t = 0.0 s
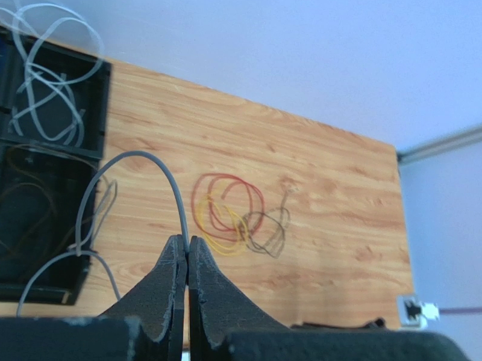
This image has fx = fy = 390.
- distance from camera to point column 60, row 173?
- 0.494 m
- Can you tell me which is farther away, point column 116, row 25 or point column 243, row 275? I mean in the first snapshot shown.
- Point column 243, row 275
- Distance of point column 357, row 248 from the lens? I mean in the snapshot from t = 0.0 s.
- 0.839 m
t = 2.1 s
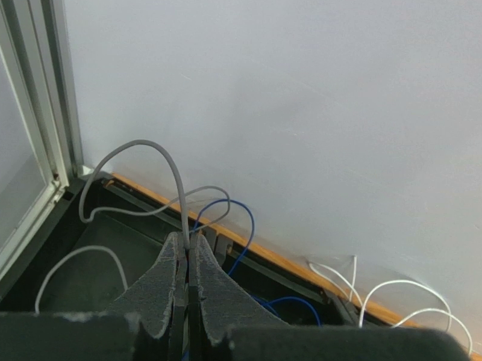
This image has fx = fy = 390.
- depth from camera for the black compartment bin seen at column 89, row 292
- 0.327 m
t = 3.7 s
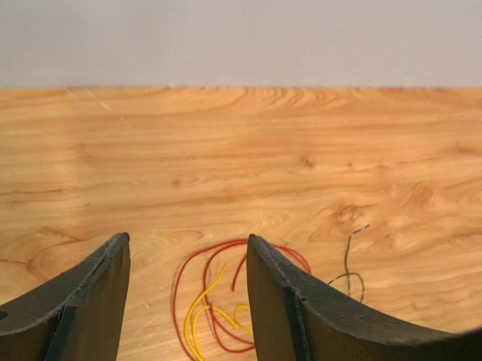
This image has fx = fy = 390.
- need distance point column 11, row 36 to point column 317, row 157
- 0.313 m
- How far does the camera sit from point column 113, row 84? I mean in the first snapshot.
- 0.596 m
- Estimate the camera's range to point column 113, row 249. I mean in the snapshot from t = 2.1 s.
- 0.350 m
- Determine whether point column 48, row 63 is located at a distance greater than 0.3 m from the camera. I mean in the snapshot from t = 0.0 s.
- Yes
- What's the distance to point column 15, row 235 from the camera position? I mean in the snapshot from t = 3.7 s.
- 0.286 m
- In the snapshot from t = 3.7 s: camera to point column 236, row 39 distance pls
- 0.334 m
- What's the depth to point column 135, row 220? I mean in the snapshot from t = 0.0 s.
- 0.560 m
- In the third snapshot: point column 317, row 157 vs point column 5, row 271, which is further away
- Point column 317, row 157
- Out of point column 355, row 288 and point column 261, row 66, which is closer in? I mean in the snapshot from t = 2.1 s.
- Point column 261, row 66
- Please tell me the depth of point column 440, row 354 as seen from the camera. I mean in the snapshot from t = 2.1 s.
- 0.033 m
